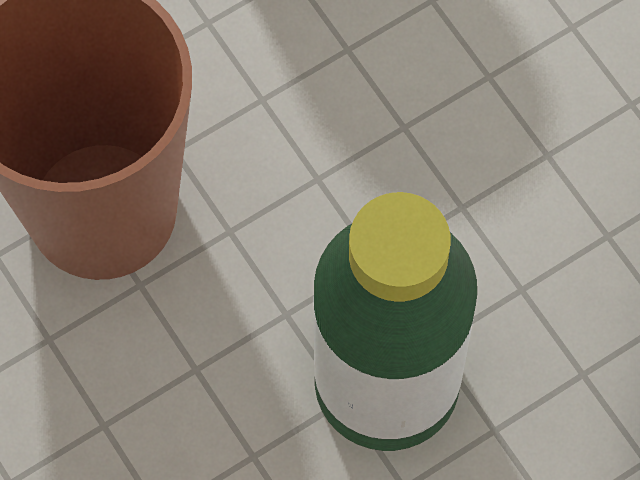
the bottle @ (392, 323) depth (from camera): 27 inches
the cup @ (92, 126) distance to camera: 32 inches
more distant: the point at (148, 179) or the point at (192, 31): the point at (192, 31)
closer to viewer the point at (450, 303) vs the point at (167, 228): the point at (450, 303)
